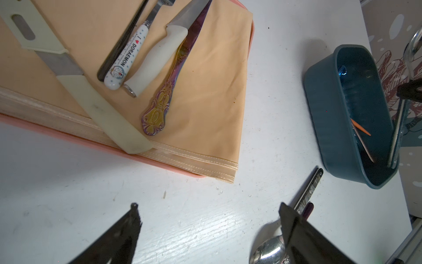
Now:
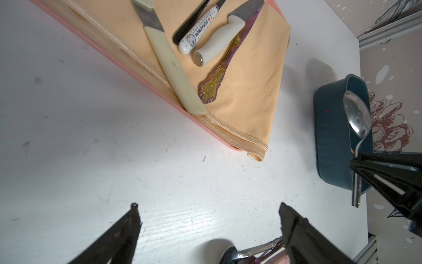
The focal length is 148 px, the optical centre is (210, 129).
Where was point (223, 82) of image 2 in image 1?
[172, 104]
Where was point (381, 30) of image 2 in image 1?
out of view
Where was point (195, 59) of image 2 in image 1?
[128, 92]
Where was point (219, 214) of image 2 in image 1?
[194, 250]
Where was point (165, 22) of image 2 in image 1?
[86, 59]
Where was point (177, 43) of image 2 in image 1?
[102, 80]
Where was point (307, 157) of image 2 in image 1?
[306, 154]
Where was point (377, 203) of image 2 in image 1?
[416, 180]
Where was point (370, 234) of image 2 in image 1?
[413, 218]
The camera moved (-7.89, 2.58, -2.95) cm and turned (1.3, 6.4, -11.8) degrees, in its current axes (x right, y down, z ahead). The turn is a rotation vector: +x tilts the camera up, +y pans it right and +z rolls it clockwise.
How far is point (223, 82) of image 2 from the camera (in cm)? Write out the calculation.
In image 1: (172, 104)
Lens distortion: small
With the camera's turn undone = (172, 104) rotated by (-1.3, -6.4, 11.8) degrees = (160, 97)
Shift in x = 160 − 223 = -63 px
Pixels from centre = 160 − 210 = -50 px
Depth = (focal length × move right − pixels from centre × move ahead) / shift = (148 × (-7.89) − (-50) × (-2.95)) / (-63) = (-1167.72 − 147.5) / (-63) = -1315.22 / (-63) = 20.9 cm
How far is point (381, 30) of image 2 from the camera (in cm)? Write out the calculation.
In image 1: out of view, so can't triangulate
Depth by eye ≈ 55.6 cm
